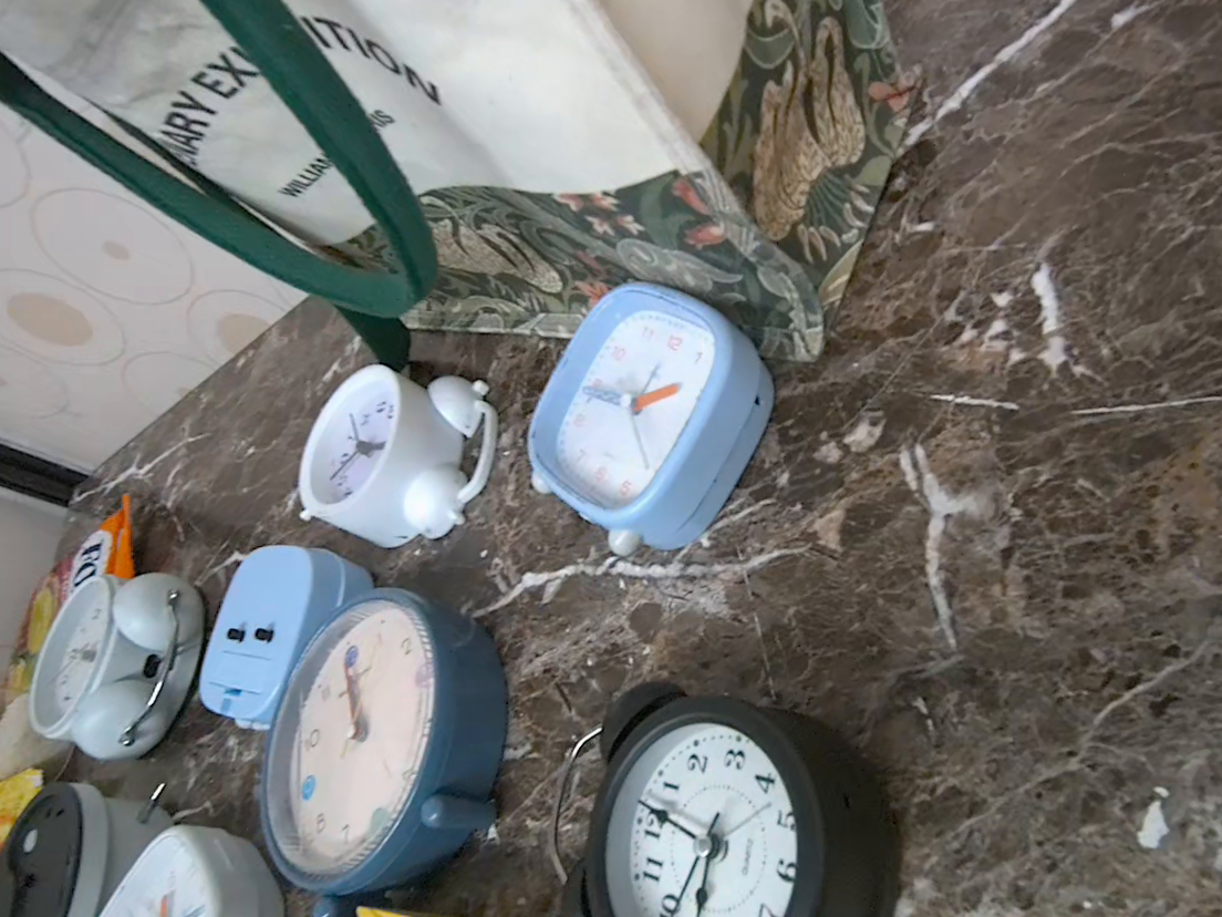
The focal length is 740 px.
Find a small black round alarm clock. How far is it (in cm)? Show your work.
Position in the image: (735, 881)
Opposite edges: (589, 831), (893, 900)
Apparent size = √((893 − 589)² + (900 − 831)²) = 312 px
Real size ≈ 9.1 cm
Distance = focal length × real size ÷ apparent size = 740 × 9.1 ÷ 312 = 21.6 cm
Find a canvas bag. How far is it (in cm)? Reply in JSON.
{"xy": [536, 101], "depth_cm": 22.0}
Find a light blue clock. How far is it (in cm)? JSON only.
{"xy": [653, 410], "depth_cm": 29.1}
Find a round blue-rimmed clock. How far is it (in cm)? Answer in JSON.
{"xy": [395, 701], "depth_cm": 32.8}
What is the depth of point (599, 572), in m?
0.326
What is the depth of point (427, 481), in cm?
39.1
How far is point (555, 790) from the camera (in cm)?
30.2
